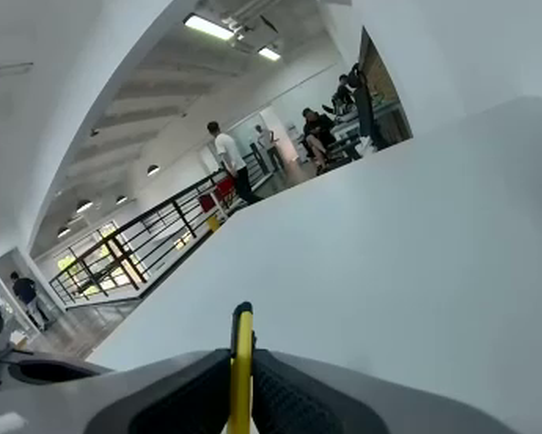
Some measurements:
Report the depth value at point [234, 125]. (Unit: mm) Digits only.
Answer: 5182
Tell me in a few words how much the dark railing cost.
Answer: Can't tell from the photo.
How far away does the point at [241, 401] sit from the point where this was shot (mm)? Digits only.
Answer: 86
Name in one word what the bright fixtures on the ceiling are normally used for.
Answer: Lighting
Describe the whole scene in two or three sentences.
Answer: The view is tilted and shows a large indoor space with white walls, a dark railing and ceiling lights. Several people are in the background, some standing and at least one seated. In the foreground, a yellow and black object points up from the bottom edge in front of a broad white surface.
